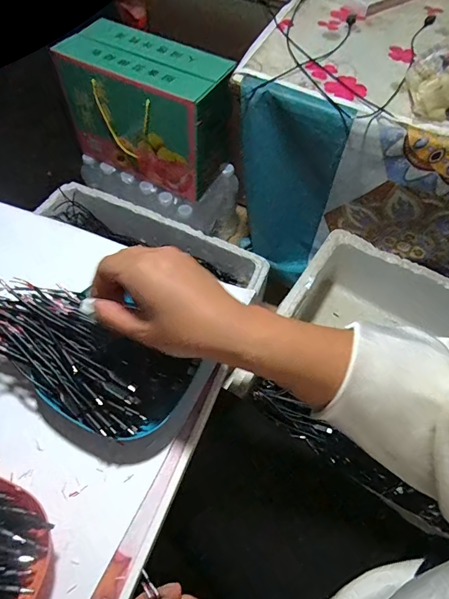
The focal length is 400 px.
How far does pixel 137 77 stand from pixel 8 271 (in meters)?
0.470

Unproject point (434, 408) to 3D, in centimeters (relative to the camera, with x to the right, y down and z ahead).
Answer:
(15.2, 7.9, 28.7)

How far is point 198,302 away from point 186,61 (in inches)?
25.83

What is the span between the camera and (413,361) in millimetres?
302

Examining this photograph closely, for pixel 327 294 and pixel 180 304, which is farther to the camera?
pixel 327 294

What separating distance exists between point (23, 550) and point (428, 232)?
0.704 meters

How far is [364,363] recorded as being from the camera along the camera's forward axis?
0.291 metres

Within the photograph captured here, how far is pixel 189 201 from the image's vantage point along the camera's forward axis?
0.900 m

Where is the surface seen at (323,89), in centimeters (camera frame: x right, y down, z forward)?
(15.0, -31.8, 60.1)

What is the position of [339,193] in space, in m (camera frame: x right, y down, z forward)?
(0.201, -0.186, 0.691)

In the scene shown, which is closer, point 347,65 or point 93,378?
point 93,378

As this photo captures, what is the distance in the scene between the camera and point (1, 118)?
0.831 meters

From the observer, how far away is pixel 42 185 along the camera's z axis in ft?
3.035

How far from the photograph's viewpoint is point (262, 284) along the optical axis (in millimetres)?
802

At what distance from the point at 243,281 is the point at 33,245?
493mm

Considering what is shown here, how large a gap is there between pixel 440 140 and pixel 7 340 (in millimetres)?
591

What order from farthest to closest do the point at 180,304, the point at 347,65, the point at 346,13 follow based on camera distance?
the point at 346,13
the point at 347,65
the point at 180,304

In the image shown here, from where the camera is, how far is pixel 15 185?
894mm

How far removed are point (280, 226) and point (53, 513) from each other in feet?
2.054

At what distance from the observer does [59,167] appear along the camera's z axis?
936 mm

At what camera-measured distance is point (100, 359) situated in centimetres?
33.7

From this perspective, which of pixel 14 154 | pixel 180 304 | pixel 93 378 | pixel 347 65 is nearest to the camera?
pixel 180 304

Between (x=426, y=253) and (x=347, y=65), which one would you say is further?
(x=426, y=253)
